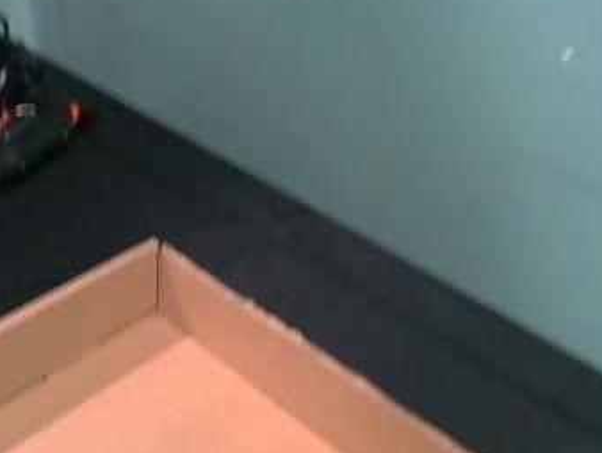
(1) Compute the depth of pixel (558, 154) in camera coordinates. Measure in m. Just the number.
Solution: 0.616
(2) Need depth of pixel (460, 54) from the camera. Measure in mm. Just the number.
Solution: 636
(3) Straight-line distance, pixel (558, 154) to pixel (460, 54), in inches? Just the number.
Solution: 4.6
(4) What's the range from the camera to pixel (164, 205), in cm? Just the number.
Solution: 40.7
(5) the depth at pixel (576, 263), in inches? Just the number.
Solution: 25.3
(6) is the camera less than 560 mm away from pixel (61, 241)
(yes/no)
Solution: Yes.
